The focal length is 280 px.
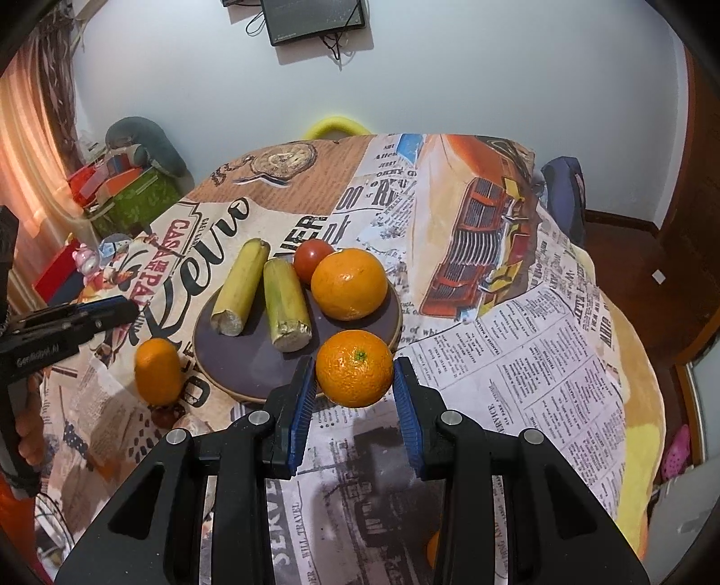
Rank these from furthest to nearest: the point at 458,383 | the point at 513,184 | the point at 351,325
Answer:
the point at 513,184
the point at 351,325
the point at 458,383

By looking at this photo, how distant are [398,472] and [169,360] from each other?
0.206m

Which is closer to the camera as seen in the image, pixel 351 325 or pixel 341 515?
pixel 341 515

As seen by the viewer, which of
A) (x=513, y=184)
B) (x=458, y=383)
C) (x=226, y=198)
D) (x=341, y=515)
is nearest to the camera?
(x=341, y=515)

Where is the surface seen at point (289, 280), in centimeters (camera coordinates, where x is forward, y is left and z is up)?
(25.2, 5.8, 1.6)

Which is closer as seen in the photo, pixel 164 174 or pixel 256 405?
pixel 256 405

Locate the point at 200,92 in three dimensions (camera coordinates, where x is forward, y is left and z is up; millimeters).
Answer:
(952, 758, 1026)

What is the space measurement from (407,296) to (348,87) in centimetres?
113.2

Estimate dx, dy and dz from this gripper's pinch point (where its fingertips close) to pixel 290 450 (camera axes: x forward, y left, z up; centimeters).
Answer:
(-6.3, 1.8, -0.5)

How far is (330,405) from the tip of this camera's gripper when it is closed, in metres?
0.083

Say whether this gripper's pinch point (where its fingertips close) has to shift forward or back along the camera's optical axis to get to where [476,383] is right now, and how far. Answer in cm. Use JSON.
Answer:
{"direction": "forward", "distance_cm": 5.9}

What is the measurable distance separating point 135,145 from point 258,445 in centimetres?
169.4

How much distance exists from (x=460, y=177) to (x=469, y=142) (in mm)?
137

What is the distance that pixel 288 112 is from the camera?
3.446 ft

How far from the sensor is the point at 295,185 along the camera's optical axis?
440 mm

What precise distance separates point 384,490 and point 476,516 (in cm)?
14.0

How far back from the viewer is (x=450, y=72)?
81.9cm

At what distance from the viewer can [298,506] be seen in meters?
0.148

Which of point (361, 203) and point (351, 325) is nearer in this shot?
point (351, 325)

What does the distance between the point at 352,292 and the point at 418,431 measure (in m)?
0.159

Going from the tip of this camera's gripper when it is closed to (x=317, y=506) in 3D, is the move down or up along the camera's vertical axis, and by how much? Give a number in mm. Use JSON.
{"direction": "down", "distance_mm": 102}

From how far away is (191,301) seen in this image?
11.86 inches

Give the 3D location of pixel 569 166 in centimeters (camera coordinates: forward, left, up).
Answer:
(84.0, -95.7, 57.8)

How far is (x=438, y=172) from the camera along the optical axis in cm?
37.2

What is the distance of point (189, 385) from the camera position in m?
0.223

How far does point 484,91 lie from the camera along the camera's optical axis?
0.846 meters

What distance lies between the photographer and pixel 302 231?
0.372 m
